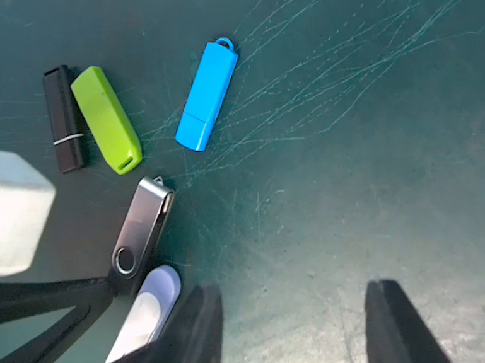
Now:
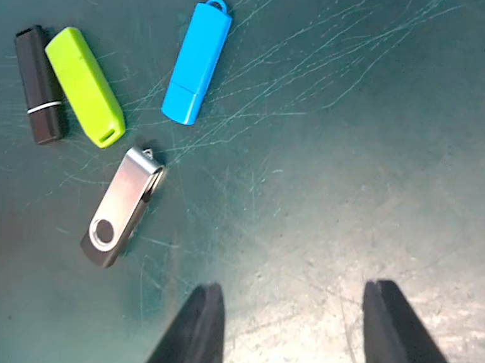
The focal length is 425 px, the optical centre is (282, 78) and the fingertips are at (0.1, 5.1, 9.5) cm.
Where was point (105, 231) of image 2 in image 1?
[126, 259]
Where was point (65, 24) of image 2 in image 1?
[89, 63]
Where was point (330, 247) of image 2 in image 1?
[329, 260]
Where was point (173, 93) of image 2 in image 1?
[186, 122]
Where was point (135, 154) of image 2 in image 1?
[146, 183]
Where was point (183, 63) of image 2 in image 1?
[195, 96]
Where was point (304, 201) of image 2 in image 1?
[305, 218]
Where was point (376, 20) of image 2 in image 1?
[364, 54]
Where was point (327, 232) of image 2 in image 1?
[326, 246]
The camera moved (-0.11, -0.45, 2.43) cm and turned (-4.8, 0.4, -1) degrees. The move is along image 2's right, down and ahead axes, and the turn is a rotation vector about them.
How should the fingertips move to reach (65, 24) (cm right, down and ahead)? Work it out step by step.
Same point in image 1: (89, 63)
Lens distortion: small
Corrected for the turn = (89, 63) rotated by (4.8, -0.4, 1) degrees = (85, 24)
Parallax in x = 85 - 65 = 20 px
Pixels from centre = 85 - 282 = -197 px
Depth = (focal length * move right - pixels from centre * move ahead) / parallax = (425 * (-0.11) - (-197) * 2.43) / 20 = (-46.75 - (-478.71)) / 20 = 431.96 / 20 = 21.6 cm
Right of the camera = (x - centre x) * depth / focal length = (65 - 282) * 21.6 / 425 = -11.0 cm
Down from the camera = (y - centre y) * depth / focal length = (24 - 78) * 21.6 / 425 = -2.7 cm
From the fingertips = (right, down, depth) - fingertips = (-11.0, -2.7, 21.6) - (0.1, 5.1, 9.5) = (-11.1, -7.8, 12.1) cm
Between the fingers? no
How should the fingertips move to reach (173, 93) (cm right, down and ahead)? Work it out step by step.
Same point in image 1: (186, 122)
Lens distortion: small
Corrected for the turn = (186, 122) rotated by (4.8, -0.4, 1) degrees = (183, 85)
Parallax in x = 183 - 173 = 10 px
Pixels from centre = 183 - 282 = -99 px
Depth = (focal length * move right - pixels from centre * move ahead) / parallax = (425 * (-0.11) - (-99) * 2.43) / 10 = (-46.75 - (-240.57)) / 10 = 193.82 / 10 = 19.4 cm
Right of the camera = (x - centre x) * depth / focal length = (173 - 282) * 19.4 / 425 = -5.0 cm
Down from the camera = (y - centre y) * depth / focal length = (93 - 78) * 19.4 / 425 = 0.7 cm
From the fingertips = (right, down, depth) - fingertips = (-5.0, 0.7, 19.4) - (0.1, 5.1, 9.5) = (-5.1, -4.4, 9.9) cm
Between the fingers? no
